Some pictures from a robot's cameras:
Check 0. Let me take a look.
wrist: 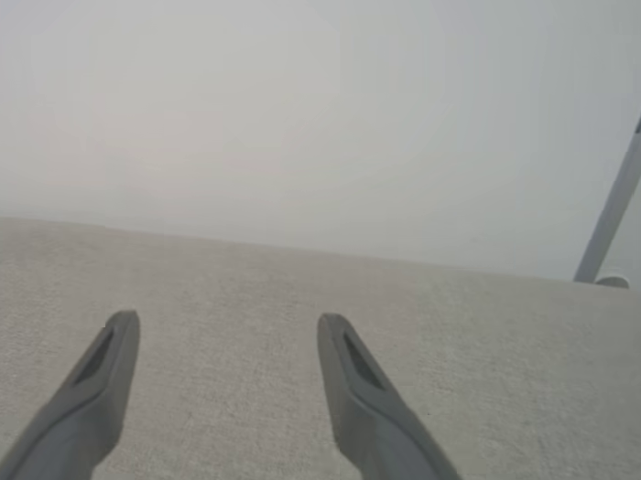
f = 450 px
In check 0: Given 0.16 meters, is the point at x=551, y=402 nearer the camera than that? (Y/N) N
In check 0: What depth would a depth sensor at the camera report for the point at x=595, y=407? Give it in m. Around 0.297 meters
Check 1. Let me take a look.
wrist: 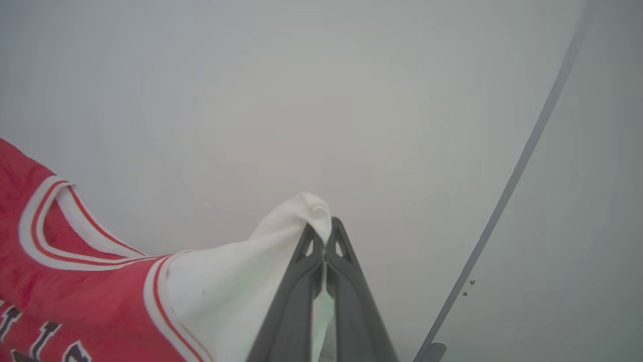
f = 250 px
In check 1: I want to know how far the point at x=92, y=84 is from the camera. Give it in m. Around 0.439 meters
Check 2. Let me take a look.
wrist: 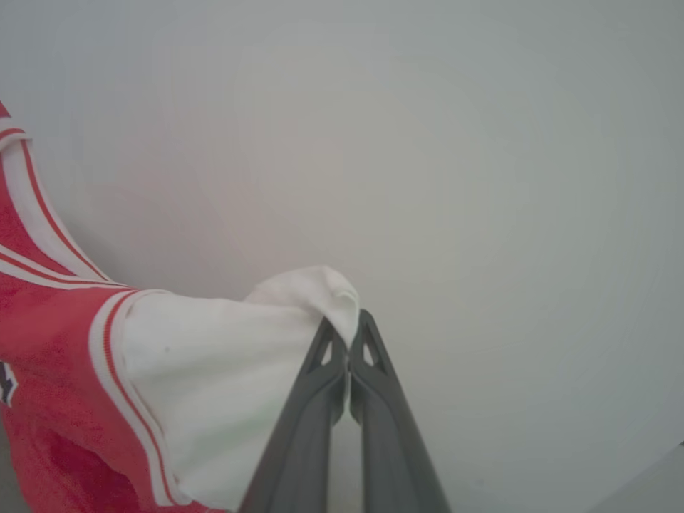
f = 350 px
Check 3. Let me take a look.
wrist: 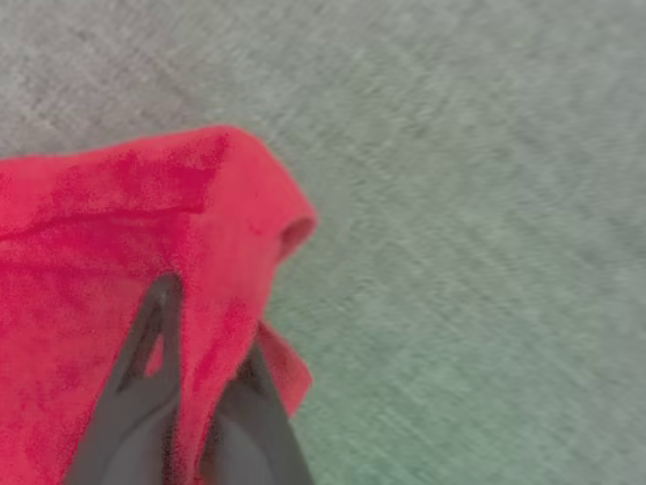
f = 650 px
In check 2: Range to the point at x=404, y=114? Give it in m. Around 0.278 meters
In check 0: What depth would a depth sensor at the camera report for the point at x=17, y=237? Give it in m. Around 0.423 meters
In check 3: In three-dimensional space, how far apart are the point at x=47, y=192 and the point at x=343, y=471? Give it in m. Around 0.070 meters
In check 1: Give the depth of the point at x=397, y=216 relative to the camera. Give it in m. Around 0.459 meters
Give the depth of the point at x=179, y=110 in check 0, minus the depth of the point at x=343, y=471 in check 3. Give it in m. 0.418 meters
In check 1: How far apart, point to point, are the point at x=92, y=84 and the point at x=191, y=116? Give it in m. Around 0.197 meters
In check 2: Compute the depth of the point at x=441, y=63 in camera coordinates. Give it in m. Around 0.261 meters
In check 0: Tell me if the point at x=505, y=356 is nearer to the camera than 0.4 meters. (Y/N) Y
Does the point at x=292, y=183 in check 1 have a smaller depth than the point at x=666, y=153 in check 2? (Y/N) N
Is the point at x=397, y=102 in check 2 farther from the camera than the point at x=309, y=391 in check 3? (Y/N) Y
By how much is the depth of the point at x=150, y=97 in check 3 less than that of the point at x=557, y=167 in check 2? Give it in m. 0.161 meters
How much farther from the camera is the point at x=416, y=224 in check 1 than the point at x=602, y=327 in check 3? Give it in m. 0.330 meters
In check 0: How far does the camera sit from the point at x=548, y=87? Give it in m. Around 0.518 meters
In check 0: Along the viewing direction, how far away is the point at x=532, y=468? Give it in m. Around 0.252 meters
